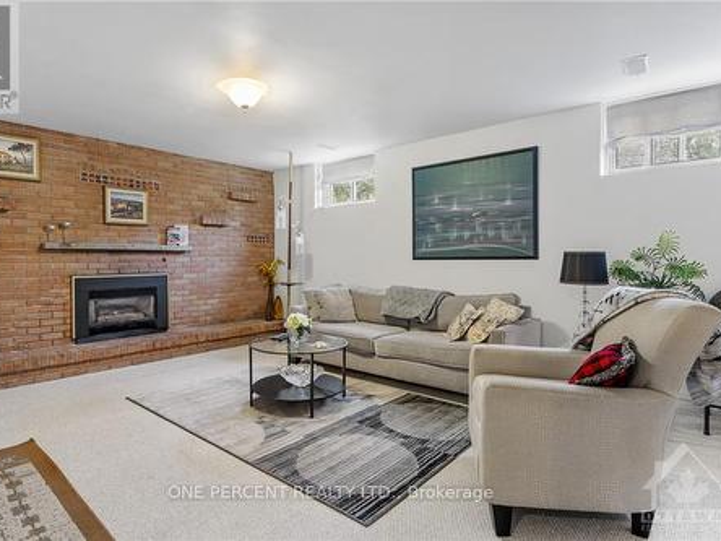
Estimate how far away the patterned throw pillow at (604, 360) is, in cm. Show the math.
Endpoints: (570, 383), (637, 353)
Actual size ≈ 31.0 cm
Apparent size = √((637 - 570)² + (383 - 353)²) = 73 px
Focal length ≈ 420 px
Depth = focal length · actual size / apparent size = 420 · 31.0 / 73 = 178.4 cm
